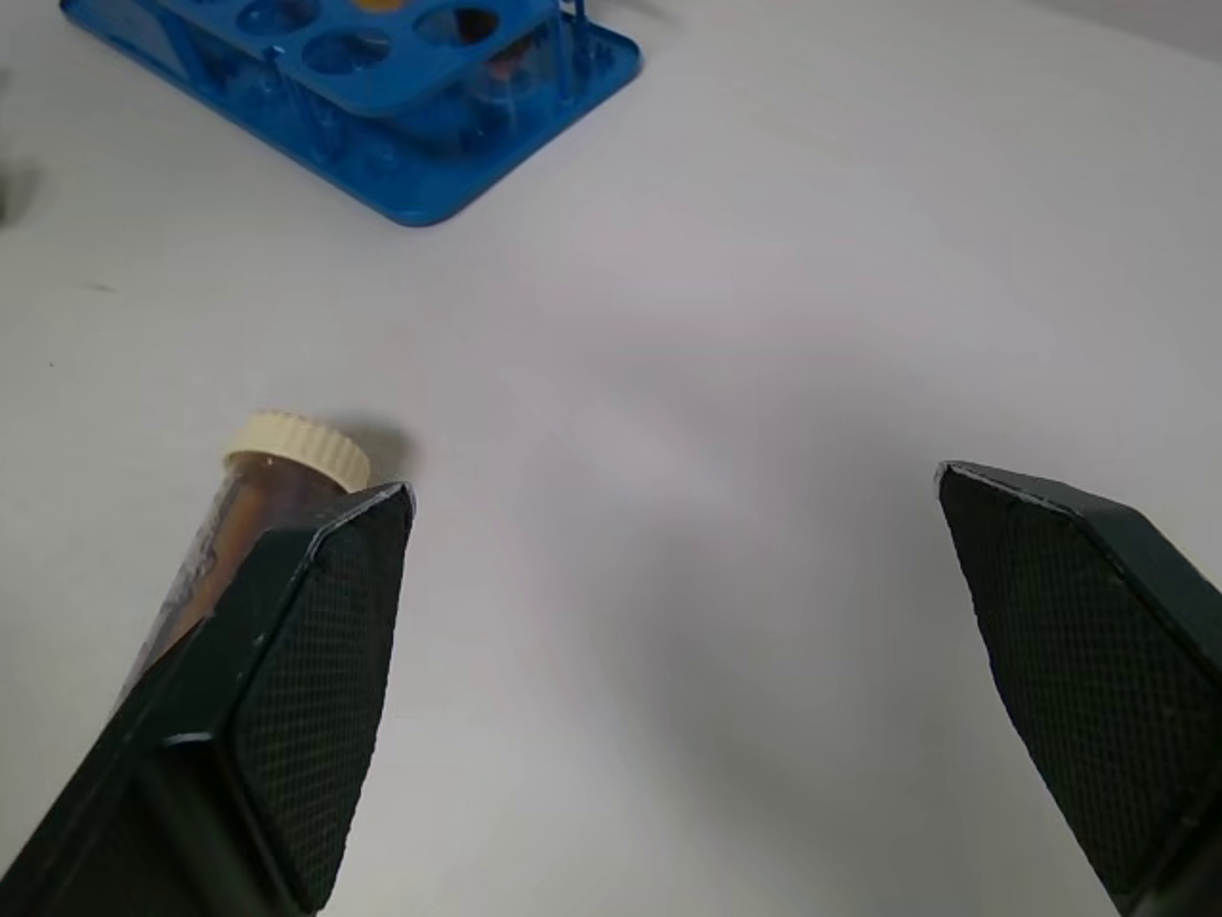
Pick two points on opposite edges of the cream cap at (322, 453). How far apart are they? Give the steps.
Physical span ≈ 3.1 cm
Edge pixels: (239, 434), (369, 464)
Apparent span = √((369 − 239)² + (464 − 434)²) = 133 px
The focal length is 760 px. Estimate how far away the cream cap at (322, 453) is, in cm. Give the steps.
Depth = focal length × physical span ÷ apparent span = 760 × 3.1 ÷ 133 = 17.7 cm
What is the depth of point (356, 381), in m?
0.227
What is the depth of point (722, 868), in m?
0.144
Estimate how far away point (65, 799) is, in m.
0.053
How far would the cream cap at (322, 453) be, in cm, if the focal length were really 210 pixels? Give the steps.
Depth = focal length × physical span ÷ apparent span = 210 × 3.1 ÷ 133 = 4.9 cm
